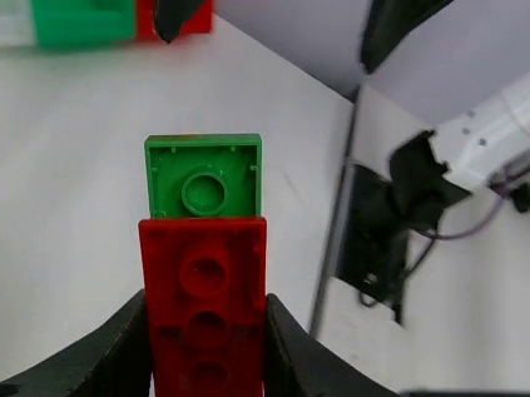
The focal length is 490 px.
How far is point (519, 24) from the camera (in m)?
0.666
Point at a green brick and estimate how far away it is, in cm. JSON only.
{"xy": [202, 177], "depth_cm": 13.4}
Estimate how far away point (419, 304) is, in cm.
63.1
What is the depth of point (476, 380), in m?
0.613
